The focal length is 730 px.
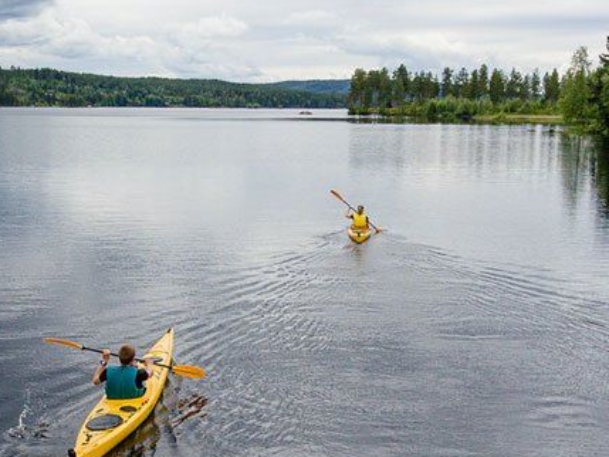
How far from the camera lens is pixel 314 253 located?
3550 centimetres

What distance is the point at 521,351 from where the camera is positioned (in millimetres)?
22740

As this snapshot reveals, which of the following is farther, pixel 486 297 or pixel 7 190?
pixel 7 190

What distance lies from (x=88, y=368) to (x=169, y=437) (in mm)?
4635

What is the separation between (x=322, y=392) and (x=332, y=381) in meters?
0.83

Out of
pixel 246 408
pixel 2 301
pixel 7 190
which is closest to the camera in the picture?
pixel 246 408

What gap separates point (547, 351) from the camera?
74.9 feet

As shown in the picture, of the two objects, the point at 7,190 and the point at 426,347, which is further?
the point at 7,190

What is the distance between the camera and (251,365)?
20.7 m

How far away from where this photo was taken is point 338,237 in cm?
3949

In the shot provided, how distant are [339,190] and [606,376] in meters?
38.9

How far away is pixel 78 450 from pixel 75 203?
36.8 metres

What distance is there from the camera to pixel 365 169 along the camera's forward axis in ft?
249

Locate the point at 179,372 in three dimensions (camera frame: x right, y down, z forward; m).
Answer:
(-3.17, 3.64, 18.31)

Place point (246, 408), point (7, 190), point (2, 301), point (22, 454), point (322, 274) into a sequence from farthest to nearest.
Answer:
point (7, 190) → point (322, 274) → point (2, 301) → point (246, 408) → point (22, 454)

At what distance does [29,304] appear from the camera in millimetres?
25406

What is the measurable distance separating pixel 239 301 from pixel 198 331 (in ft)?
12.3

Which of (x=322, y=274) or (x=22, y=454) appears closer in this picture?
(x=22, y=454)

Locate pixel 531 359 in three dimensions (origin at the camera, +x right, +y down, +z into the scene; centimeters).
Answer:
(648, 377, 2208)

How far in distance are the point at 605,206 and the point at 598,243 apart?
14.2 meters

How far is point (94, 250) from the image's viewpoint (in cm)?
3432

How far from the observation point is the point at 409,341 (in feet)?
76.3

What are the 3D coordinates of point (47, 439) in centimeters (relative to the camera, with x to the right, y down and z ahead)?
(-568, 466, 1576)
